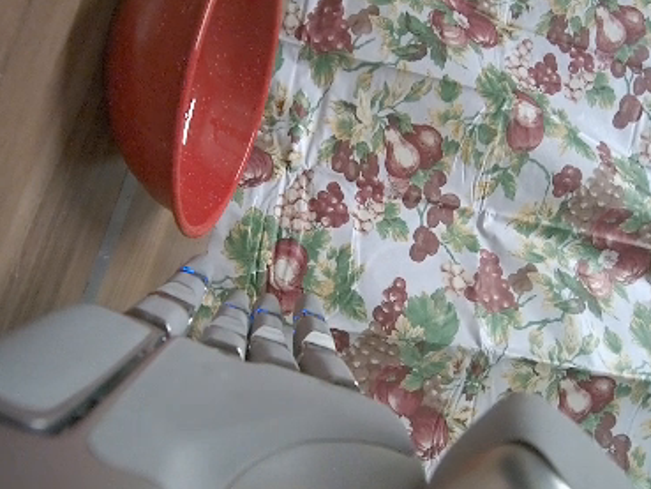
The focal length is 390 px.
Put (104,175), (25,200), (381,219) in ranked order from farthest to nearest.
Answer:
(381,219), (104,175), (25,200)

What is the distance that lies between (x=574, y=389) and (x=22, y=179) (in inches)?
25.56

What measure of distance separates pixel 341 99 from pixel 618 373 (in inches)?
21.33

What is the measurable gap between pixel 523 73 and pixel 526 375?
0.43m

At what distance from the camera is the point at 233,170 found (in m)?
0.30

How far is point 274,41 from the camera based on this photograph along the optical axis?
290 millimetres

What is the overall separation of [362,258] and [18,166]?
1.372ft

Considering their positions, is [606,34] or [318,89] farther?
[606,34]

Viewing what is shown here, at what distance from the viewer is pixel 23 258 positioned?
182 mm

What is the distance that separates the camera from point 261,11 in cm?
26.7

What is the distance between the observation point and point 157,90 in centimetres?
17.6

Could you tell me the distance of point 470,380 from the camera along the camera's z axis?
530mm

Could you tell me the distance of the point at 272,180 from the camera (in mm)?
552

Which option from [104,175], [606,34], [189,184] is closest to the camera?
[104,175]

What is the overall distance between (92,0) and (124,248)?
0.481 ft

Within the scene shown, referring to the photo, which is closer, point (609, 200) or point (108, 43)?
point (108, 43)

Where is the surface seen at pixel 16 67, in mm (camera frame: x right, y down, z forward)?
(-112, -59, 151)

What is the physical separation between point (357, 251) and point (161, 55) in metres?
0.40

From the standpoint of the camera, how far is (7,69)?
148 mm

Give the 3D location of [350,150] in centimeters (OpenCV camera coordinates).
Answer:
(3.8, -12.6, 58.1)

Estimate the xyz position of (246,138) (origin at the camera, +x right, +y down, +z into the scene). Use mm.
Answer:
(-61, -75, 309)

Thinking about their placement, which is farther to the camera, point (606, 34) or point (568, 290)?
point (606, 34)

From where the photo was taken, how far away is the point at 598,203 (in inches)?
22.87
